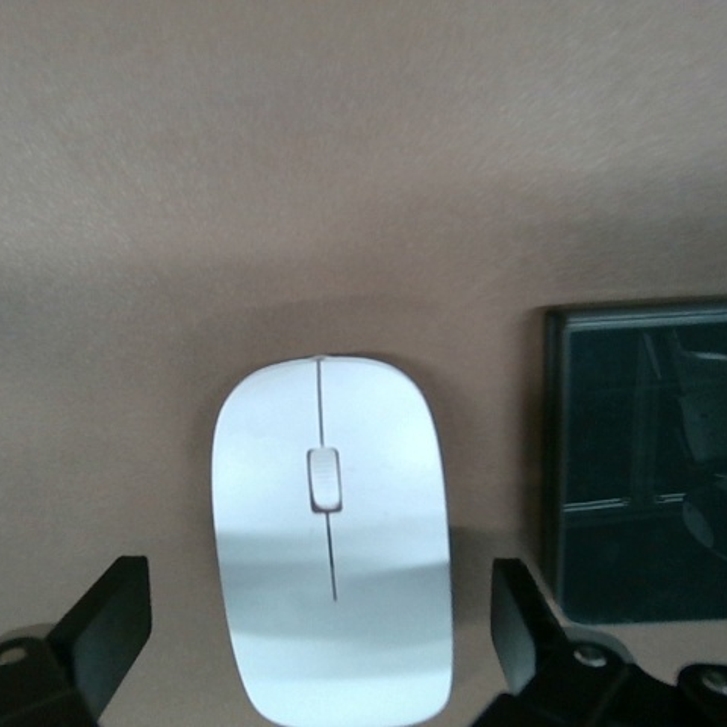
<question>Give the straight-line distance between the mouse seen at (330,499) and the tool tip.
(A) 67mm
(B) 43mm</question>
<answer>B</answer>
